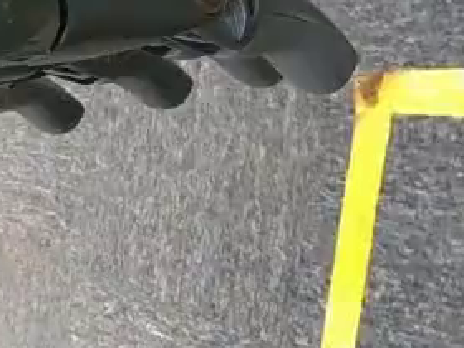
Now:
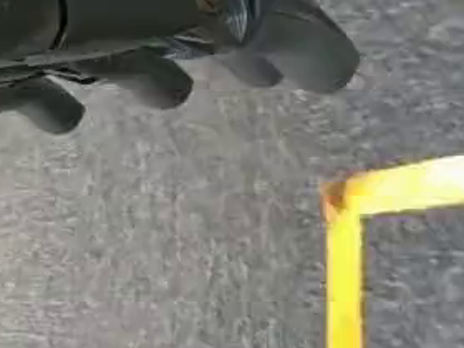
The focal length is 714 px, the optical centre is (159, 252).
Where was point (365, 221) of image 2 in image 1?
[396, 121]
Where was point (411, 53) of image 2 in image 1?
out of view
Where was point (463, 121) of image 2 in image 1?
out of view
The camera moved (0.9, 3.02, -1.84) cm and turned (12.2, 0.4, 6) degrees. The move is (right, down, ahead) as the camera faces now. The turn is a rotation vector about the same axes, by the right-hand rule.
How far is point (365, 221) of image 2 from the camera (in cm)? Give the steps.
Match in image 1: (396, 121)
Lens distortion: small
Corrected for the turn = (396, 121) rotated by (-12.2, -0.4, -6) degrees = (379, 251)
Parallax in y = 251 - 221 = 30 px
Pixels from centre = 251 - 252 = -1 px
Depth = (focal length * move down - pixels from centre * move ahead) / parallax = (714 * 3.02 - (-1) * (-1.84)) / 30 = (2156.28 - 1.84) / 30 = 2154.44 / 30 = 71.8 cm
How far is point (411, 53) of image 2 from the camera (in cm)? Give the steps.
Match in image 1: out of view, so can't triangulate
Estimated depth ~ 67.3 cm
